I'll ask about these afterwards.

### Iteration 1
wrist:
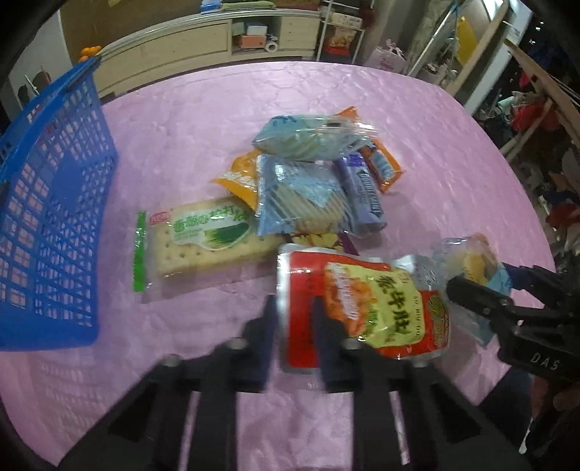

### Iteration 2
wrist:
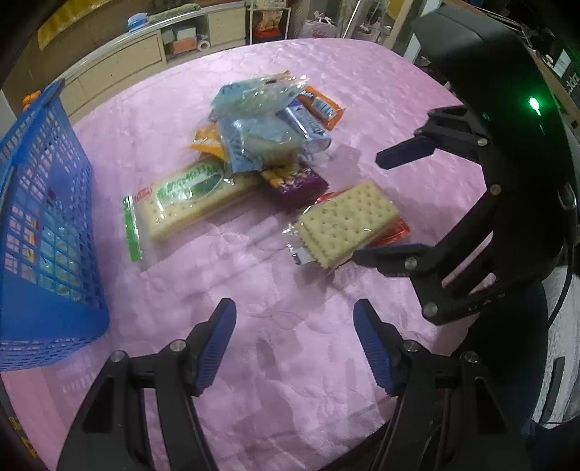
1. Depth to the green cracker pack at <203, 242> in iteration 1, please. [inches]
5.6
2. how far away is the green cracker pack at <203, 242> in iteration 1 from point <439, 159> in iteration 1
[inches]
11.6
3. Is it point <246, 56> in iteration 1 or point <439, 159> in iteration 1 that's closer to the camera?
point <439, 159> in iteration 1
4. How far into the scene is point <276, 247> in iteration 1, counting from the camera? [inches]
6.0
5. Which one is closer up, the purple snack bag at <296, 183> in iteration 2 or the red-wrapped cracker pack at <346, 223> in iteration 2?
red-wrapped cracker pack
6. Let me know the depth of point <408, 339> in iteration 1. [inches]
4.5
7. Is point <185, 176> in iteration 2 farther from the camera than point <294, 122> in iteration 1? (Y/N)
Y
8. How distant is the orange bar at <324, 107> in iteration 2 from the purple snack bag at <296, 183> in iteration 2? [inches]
4.7
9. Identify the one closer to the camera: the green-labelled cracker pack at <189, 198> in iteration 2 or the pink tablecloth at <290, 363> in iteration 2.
pink tablecloth
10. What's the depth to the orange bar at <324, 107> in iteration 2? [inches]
8.6
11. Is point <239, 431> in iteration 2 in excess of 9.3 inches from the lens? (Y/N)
N
